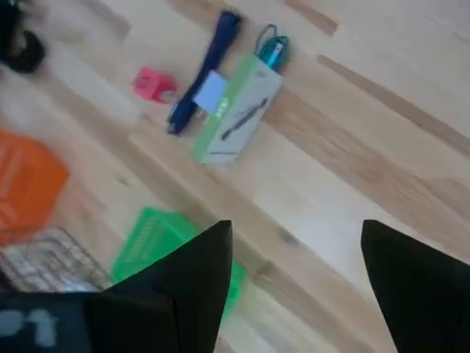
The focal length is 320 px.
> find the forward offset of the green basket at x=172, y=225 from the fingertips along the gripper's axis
23.4 cm
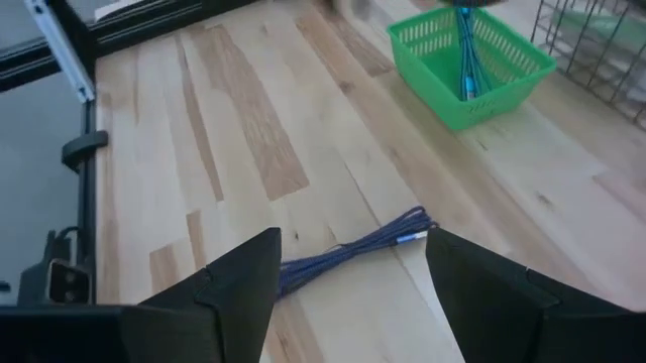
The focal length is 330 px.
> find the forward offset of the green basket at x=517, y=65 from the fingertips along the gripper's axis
28.0 cm
